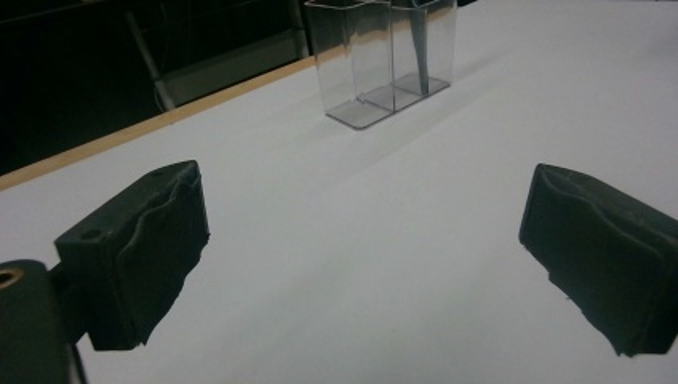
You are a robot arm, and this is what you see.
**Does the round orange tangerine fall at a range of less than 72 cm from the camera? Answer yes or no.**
This image doesn't seem to have a round orange tangerine in it.

